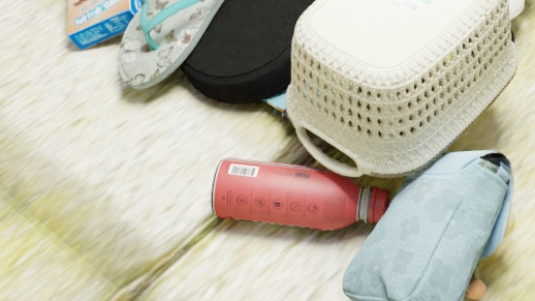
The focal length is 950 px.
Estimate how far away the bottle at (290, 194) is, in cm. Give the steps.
Edges: (212, 186), (388, 206)
True size ≈ 18.0 cm
Size in pixels = √((388 - 212)² + (206 - 186)²) = 177 px
Distance from the camera = focal length × true size / size in pixels = 950 × 18.0 / 177 = 96.6 cm
